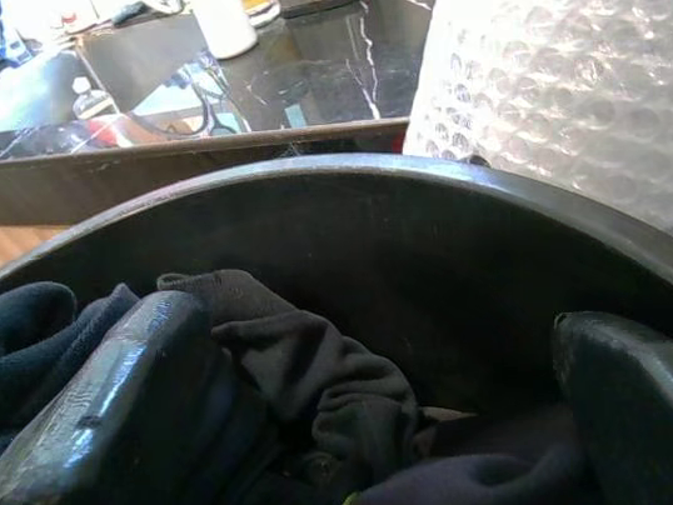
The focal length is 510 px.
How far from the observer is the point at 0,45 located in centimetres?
106.0

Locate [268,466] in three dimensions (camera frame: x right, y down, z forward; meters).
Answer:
(-0.024, 0.077, 0.184)

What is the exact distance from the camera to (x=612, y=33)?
110 mm

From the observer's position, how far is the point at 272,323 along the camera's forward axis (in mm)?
188

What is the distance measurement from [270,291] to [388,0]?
47.6 centimetres

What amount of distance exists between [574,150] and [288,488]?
145mm

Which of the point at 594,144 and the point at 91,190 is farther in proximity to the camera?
the point at 91,190

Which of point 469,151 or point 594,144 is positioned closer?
point 594,144

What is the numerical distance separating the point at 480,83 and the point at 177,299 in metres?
0.116

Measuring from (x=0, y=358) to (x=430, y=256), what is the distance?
11.7cm

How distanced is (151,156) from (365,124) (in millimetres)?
214

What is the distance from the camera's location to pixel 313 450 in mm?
193

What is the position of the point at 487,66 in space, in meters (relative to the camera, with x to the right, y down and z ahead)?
(0.045, -0.056, 0.152)

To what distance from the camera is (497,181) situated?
12.4 centimetres

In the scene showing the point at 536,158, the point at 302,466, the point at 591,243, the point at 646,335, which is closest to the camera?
the point at 646,335

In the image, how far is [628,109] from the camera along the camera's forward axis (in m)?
0.113

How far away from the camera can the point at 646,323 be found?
0.106m

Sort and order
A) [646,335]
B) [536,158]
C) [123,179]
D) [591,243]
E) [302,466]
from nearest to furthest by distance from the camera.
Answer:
1. [646,335]
2. [591,243]
3. [536,158]
4. [302,466]
5. [123,179]

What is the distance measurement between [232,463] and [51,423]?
12.1 centimetres

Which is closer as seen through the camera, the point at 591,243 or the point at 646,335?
the point at 646,335

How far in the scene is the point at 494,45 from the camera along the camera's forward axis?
0.478 feet

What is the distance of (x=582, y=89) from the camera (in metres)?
0.122

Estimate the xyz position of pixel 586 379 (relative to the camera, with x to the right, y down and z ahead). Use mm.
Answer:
(44, 22, 90)
